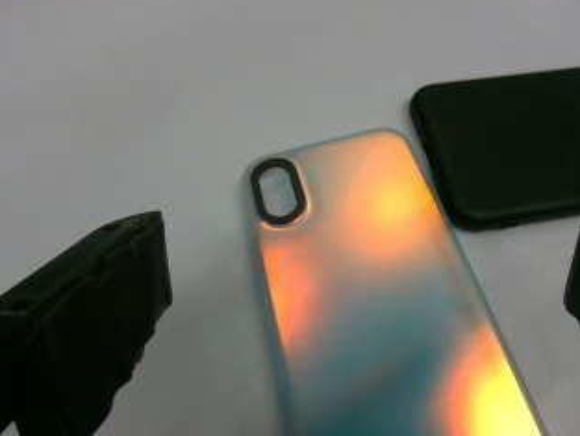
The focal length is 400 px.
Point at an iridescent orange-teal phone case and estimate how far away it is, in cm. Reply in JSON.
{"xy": [382, 344], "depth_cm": 13.8}
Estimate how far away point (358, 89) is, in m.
0.20
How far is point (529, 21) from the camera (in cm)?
23.0
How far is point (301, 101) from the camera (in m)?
0.20
